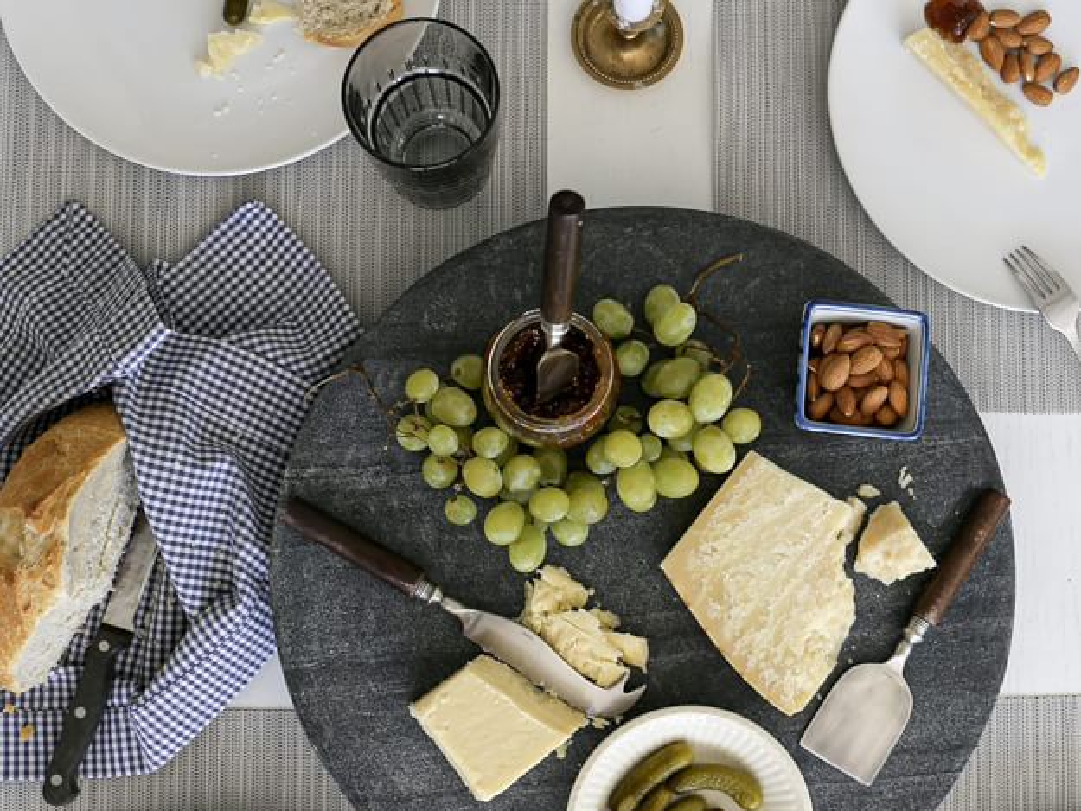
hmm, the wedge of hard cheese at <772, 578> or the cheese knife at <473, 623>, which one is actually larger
The cheese knife
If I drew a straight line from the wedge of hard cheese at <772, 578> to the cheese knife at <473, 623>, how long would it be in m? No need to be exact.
0.17 metres
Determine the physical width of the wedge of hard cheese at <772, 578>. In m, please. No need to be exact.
0.09 metres
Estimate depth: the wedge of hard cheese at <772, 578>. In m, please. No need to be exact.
0.95 metres
